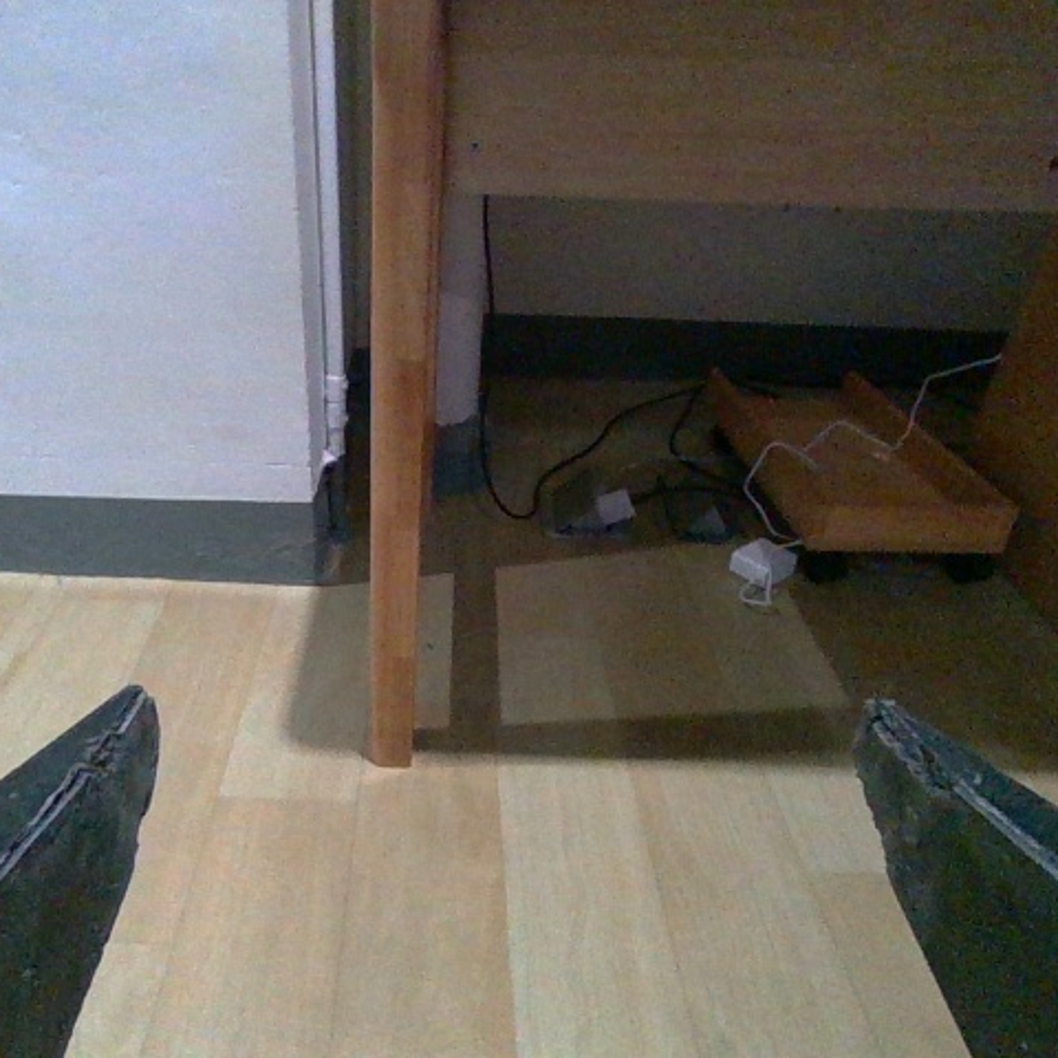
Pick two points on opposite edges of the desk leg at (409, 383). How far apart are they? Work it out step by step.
Physical span ≈ 4.4 cm
Edge pixels: (371, 383), (433, 383)
Apparent span = 433 − 371 = 62 px
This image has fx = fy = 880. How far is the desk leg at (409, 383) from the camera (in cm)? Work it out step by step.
Distance = focal length × physical span ÷ apparent span = 880 × 4.4 ÷ 62 = 62.5 cm
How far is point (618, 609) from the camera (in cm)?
98.8
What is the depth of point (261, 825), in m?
0.733
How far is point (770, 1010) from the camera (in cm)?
59.6
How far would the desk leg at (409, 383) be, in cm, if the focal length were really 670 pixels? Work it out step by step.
Distance = focal length × physical span ÷ apparent span = 670 × 4.4 ÷ 62 = 47.5 cm
